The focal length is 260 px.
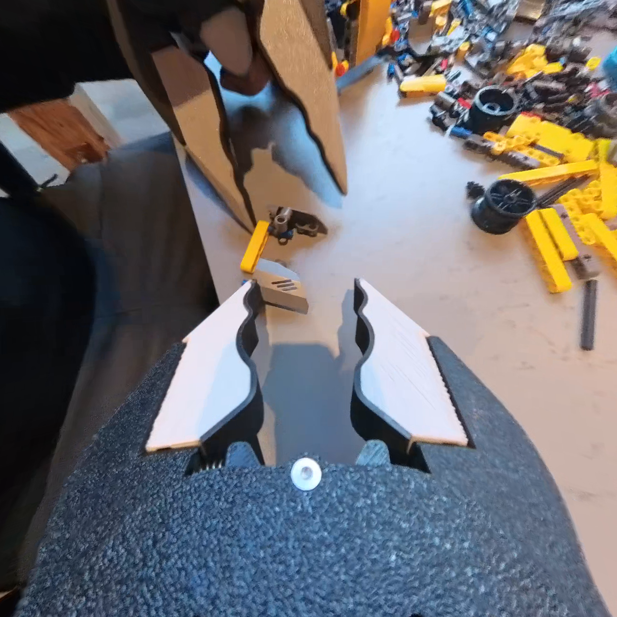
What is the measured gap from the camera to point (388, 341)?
9.2 centimetres

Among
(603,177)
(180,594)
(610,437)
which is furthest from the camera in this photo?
(603,177)

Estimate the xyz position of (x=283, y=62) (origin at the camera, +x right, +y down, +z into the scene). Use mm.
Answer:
(-13, -129, 136)

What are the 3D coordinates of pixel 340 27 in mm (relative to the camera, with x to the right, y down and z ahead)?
(28, -240, 221)

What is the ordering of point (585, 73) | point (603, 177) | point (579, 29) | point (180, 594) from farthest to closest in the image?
point (579, 29) → point (585, 73) → point (603, 177) → point (180, 594)

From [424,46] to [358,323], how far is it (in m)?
0.284

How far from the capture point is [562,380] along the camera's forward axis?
149mm

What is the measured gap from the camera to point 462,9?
25.5cm

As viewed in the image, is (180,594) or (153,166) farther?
(153,166)

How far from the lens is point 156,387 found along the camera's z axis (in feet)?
0.243

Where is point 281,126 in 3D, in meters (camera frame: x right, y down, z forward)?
(-0.023, -0.157, 0.224)

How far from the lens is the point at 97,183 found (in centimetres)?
30.5

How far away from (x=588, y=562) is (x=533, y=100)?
12.05 inches

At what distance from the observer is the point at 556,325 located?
159mm

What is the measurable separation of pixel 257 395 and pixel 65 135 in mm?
1257

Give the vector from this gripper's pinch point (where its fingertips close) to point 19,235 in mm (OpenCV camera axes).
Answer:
(-262, -53, 82)

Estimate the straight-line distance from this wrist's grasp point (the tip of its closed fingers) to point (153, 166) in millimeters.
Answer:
288

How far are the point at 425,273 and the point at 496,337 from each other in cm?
5.8

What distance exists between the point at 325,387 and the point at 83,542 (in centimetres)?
12.0

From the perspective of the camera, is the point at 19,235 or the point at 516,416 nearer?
the point at 516,416

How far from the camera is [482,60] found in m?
0.227

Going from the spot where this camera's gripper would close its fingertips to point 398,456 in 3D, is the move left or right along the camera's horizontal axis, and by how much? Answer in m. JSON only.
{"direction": "right", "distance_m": 0.023}

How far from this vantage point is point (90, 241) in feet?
0.922

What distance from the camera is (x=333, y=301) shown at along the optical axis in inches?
6.74

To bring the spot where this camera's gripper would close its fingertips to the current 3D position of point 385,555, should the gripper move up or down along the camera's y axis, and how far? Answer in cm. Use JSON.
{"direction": "down", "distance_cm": 5.4}

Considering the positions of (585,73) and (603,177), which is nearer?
(603,177)

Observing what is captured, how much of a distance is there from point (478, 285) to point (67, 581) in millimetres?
207
